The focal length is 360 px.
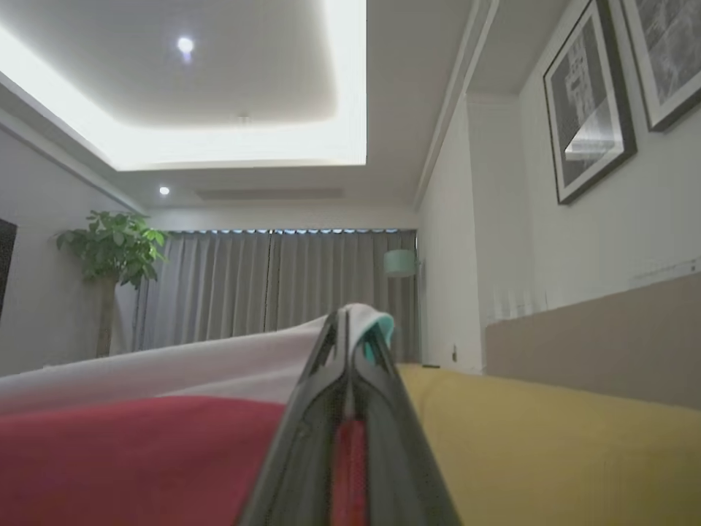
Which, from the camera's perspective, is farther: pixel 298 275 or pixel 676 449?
pixel 298 275

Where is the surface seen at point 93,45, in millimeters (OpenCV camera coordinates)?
(-1463, -1240, 2080)

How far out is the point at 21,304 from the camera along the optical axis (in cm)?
248.2

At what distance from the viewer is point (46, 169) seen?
2.765m

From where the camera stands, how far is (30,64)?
86.52 inches

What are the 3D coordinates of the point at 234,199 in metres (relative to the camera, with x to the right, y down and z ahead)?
(-1.244, -0.678, 3.901)

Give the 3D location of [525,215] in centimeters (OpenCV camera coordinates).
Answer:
(87.3, -23.3, 182.5)

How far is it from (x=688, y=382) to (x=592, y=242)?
83.2 cm

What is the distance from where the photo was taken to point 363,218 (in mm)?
3891

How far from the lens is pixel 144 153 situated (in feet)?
10.178

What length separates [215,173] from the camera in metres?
3.390

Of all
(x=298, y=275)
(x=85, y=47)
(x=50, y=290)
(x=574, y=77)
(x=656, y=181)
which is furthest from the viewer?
(x=298, y=275)

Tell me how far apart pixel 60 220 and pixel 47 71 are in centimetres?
115.4

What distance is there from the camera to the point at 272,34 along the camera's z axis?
2012mm

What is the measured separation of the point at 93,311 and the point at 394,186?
9.873ft

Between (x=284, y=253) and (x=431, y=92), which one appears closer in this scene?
(x=431, y=92)

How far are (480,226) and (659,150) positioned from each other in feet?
2.781

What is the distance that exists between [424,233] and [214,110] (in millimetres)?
1973

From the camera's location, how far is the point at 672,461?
36.4 centimetres

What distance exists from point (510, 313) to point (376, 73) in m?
1.617

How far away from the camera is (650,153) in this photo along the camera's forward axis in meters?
1.051

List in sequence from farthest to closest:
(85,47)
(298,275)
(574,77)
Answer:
(298,275), (85,47), (574,77)

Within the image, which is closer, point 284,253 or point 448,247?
point 448,247
